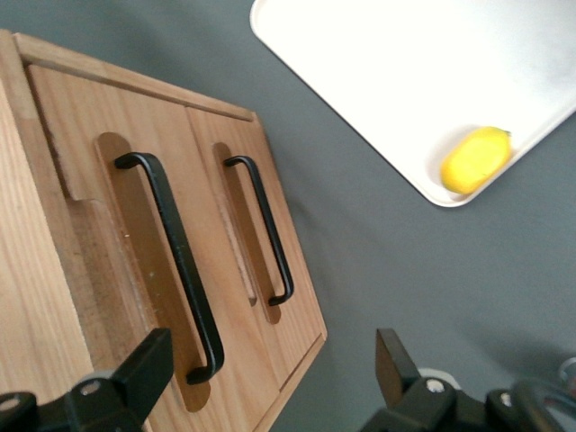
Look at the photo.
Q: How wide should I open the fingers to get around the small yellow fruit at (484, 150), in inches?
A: 1.9 in
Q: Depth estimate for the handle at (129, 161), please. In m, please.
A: 0.240 m
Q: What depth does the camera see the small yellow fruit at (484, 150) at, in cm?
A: 36.2 cm
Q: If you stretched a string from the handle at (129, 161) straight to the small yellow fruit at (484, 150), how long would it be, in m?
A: 0.340 m
